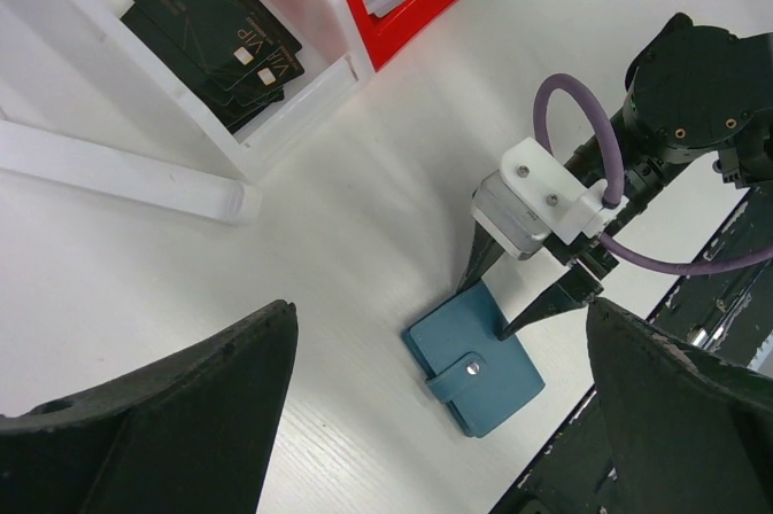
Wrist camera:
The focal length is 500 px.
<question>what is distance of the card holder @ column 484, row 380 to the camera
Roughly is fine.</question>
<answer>15 in</answer>
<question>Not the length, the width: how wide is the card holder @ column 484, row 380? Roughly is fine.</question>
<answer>3 in</answer>
